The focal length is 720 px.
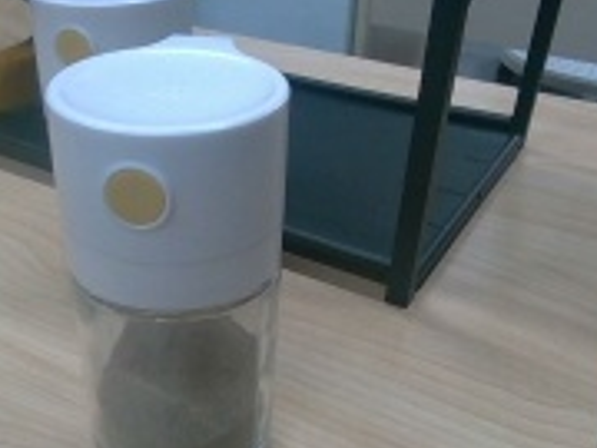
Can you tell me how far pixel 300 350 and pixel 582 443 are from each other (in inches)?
4.70

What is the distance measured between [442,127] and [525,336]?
4.29 inches

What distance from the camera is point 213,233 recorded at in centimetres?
18.6

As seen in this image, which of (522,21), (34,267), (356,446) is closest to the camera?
(356,446)

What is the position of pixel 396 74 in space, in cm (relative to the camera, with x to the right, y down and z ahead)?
(8.4, -13.0, 65.8)

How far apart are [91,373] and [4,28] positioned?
1.139 feet

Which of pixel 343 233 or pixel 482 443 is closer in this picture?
pixel 482 443

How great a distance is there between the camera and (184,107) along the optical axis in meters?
0.18

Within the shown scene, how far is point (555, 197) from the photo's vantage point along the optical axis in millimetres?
469

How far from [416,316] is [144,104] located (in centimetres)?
20.9

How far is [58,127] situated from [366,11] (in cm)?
177.0

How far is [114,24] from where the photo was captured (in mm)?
269

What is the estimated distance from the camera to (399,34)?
1.88 m

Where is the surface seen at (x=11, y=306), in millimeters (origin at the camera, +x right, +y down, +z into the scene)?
(-141, 41, 341)

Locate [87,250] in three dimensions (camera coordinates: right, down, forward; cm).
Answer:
(-5.8, 0.7, 19.3)

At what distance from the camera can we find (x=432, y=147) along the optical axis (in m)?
0.31

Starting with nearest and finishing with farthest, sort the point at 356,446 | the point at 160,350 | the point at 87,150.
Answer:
1. the point at 87,150
2. the point at 160,350
3. the point at 356,446

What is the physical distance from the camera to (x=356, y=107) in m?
0.56

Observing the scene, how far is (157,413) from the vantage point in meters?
0.22

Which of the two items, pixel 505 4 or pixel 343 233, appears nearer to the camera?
pixel 343 233

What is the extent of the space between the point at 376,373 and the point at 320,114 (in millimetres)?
276

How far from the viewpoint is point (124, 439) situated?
0.23m

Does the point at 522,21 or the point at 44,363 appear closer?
the point at 44,363
